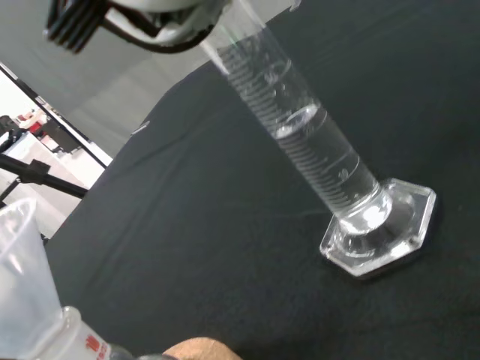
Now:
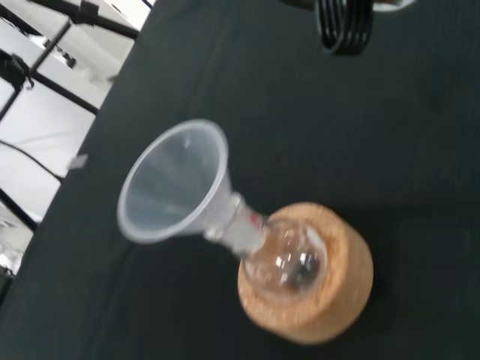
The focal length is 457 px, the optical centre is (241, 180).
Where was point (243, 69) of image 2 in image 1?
[171, 210]
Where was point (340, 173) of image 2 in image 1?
[251, 307]
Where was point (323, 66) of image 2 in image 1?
[246, 197]
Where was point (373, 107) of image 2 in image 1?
[290, 230]
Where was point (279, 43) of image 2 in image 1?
[208, 183]
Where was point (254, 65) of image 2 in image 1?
[182, 206]
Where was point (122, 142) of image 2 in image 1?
hidden
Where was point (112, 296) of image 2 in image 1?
out of view
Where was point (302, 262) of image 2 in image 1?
out of view
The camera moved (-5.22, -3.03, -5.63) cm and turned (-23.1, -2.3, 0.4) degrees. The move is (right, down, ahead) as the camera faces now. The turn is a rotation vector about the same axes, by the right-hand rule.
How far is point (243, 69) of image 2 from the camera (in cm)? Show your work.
Same point in image 1: (171, 210)
Lens distortion: small
Corrected for the turn = (171, 210) rotated by (23.1, 2.3, -0.4) degrees = (186, 20)
Parallax in x = 186 − 243 = -57 px
Pixels from centre = 186 − 241 = -55 px
Depth = (focal length × move right − pixels from centre × move ahead) / parallax = (457 × (-5.22) − (-55) × (-5.63)) / (-57) = (-2385.54 − 309.65) / (-57) = -2695.19 / (-57) = 47.3 cm
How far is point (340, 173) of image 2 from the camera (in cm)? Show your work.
Same point in image 1: (251, 307)
Lens distortion: small
Corrected for the turn = (251, 307) rotated by (23.1, 2.3, -0.4) degrees = (269, 119)
Parallax in x = 269 − 340 = -71 px
Pixels from centre = 269 − 241 = 28 px
Depth = (focal length × move right − pixels from centre × move ahead) / parallax = (457 × (-5.22) − 28 × (-5.63)) / (-71) = (-2385.54 − (-157.64)) / (-71) = -2227.9 / (-71) = 31.4 cm
